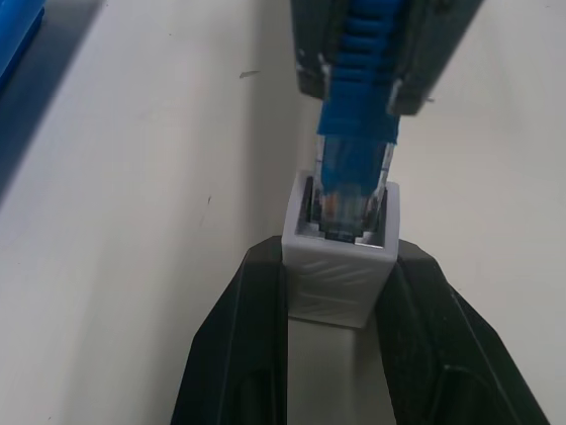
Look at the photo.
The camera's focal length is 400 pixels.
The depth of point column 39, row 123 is 13.2 centimetres.
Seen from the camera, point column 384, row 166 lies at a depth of 6.5 centimetres.
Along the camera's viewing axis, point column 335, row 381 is 9.1 centimetres out.
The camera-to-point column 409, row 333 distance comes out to 6.6 centimetres.
